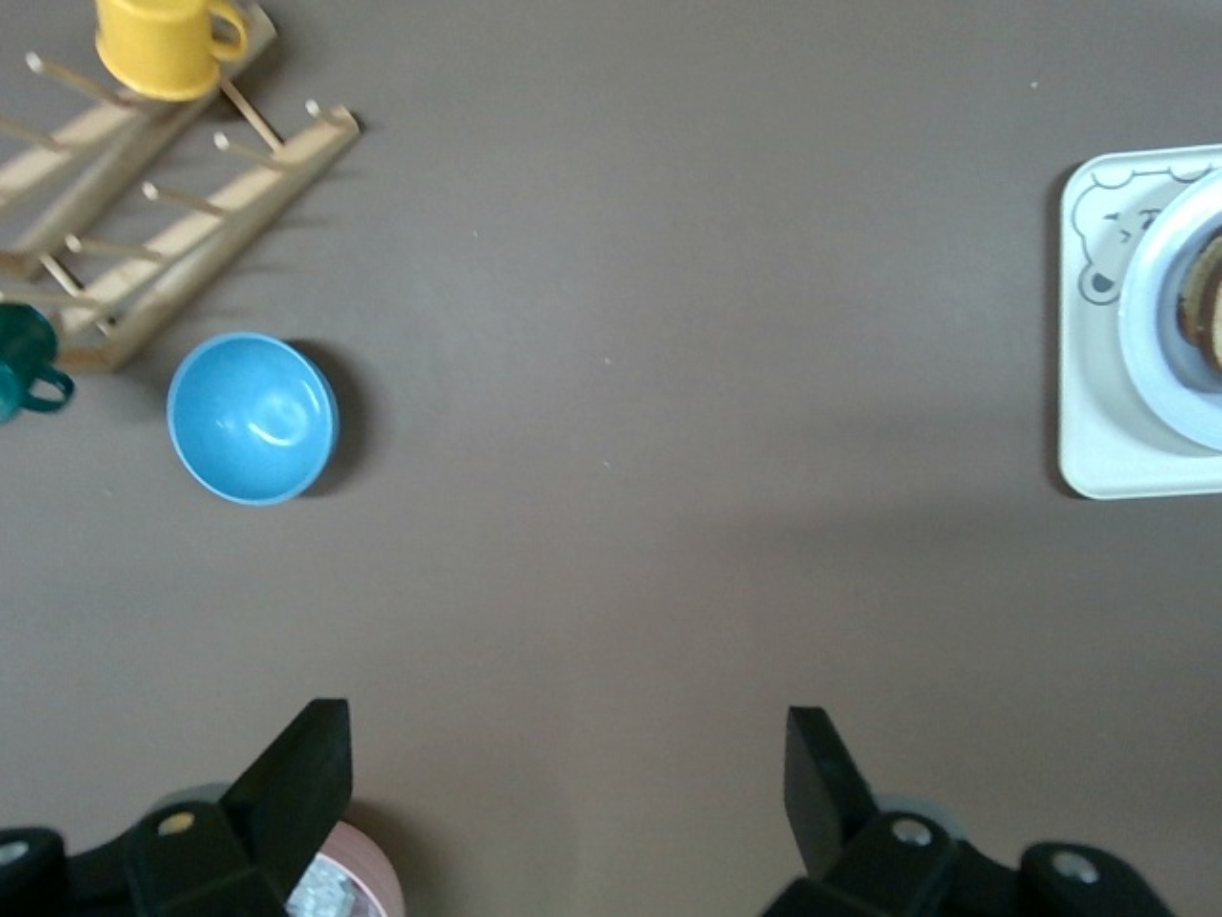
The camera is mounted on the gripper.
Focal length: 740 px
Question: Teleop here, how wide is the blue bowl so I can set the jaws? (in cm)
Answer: 13.6 centimetres

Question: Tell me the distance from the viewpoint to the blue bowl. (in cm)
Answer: 62.1 centimetres

